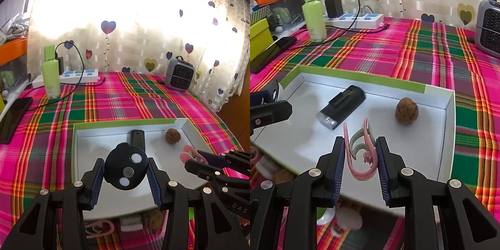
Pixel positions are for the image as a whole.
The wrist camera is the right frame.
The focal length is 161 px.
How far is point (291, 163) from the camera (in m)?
0.17
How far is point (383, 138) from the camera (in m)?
0.11
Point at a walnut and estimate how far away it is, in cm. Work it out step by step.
Position in the image: (407, 112)
Opposite edges: (402, 125), (411, 99)
Apparent size = √((411 − 402)² + (125 − 99)²) = 28 px
Actual size ≈ 3.2 cm
Distance = focal length × actual size / apparent size = 161 × 3.2 / 28 = 18.4 cm
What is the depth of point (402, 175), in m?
0.07
